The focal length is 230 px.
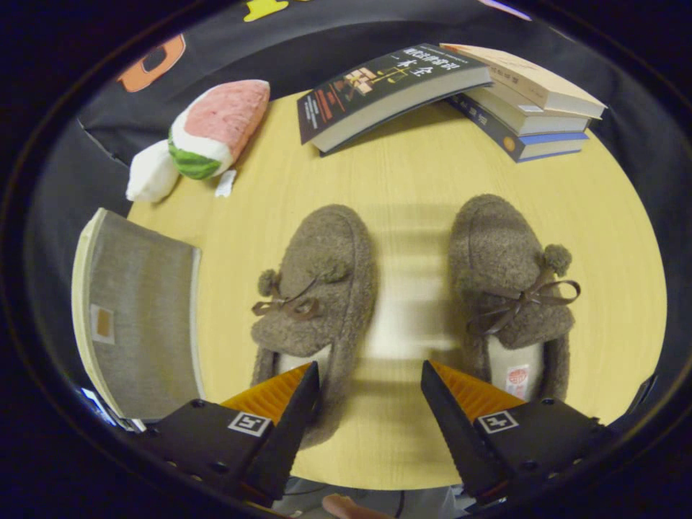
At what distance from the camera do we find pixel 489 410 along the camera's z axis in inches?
2.55

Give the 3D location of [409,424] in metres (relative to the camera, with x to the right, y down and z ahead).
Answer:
(0.050, 0.171, 0.151)

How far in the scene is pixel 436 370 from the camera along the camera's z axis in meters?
0.12

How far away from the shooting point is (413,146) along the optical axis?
25.5 cm

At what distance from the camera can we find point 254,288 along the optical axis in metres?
0.24

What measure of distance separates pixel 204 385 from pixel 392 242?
32.5 cm

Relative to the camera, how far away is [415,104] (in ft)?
0.67

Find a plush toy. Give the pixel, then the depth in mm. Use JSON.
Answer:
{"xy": [210, 133], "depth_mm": 245}

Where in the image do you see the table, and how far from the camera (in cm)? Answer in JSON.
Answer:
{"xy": [412, 180], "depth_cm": 23.8}

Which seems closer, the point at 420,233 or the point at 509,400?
the point at 509,400

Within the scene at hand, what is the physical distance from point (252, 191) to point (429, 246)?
25.6 centimetres

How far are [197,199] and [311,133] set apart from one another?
256 mm

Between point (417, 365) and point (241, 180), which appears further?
point (241, 180)

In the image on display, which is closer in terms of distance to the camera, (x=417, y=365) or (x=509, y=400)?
(x=509, y=400)

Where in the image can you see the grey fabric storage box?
(138,317)

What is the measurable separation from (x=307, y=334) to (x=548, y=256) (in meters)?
0.17

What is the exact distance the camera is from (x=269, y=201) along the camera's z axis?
28.6 centimetres

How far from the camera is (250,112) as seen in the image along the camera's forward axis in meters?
0.30

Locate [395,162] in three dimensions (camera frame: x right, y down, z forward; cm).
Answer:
(5.6, -13.5, 25.4)

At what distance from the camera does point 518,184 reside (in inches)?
7.81
